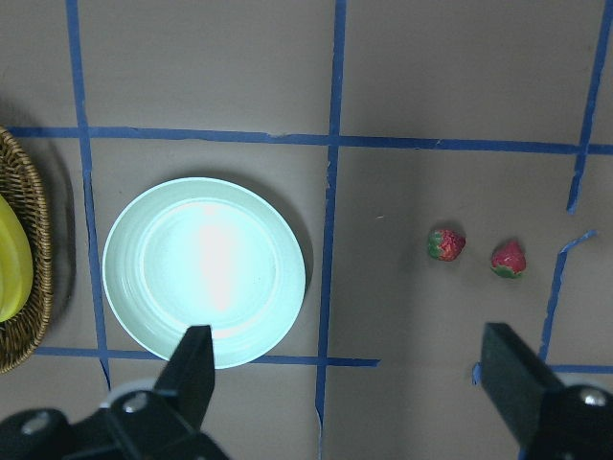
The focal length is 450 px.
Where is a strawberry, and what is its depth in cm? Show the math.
Location: (445, 243)
Endpoints: (428, 245), (464, 245)
Span in pixels = 464 − 428 = 36 px
Real span ≈ 3.4 cm
Distance from the camera = focal length × real span ÷ span in pixels = 450 × 3.4 ÷ 36 = 42.5 cm
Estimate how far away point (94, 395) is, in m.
0.502
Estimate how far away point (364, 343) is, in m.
0.483
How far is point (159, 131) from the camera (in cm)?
42.5
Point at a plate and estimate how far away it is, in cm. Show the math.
Location: (201, 253)
Endpoints: (103, 253), (304, 289)
Span in pixels = √((304 − 103)² + (289 − 253)²) = 204 px
Real span ≈ 19.7 cm
Distance from the camera = focal length × real span ÷ span in pixels = 450 × 19.7 ÷ 204 = 43.5 cm
